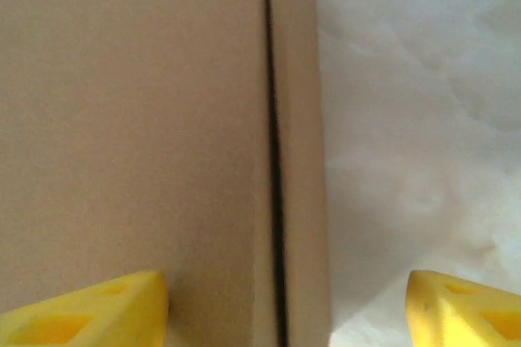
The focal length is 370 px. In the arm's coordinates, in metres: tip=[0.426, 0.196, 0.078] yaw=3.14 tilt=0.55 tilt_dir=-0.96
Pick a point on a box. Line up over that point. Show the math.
Box: at (154, 136)
Spot straight below the gripper: (312, 260)
Gap right in the image ~ -0.043 m
Gap up in the image ~ 0.039 m
Image right, in the arm's axes = (cos(yaw), sin(yaw)) = (cos(3.14), sin(3.14)) = (-1.000, 0.002)
Image up, in the arm's axes = (-sin(yaw), cos(yaw)) = (-0.002, -1.000)
Move = gap right * image right + gap up * image up = -0.043 * (-1.000, 0.002) + 0.039 * (-0.002, -1.000) = (0.043, -0.039) m
Goal = tip + move = (0.426, 0.196) + (0.043, -0.039) = (0.469, 0.157) m
Length of the move = sqrt(0.043**2 + (-0.039)**2) = 0.058 m
Lined up before moving (within 0.02 m)? 0.058 >= 0.02, so no
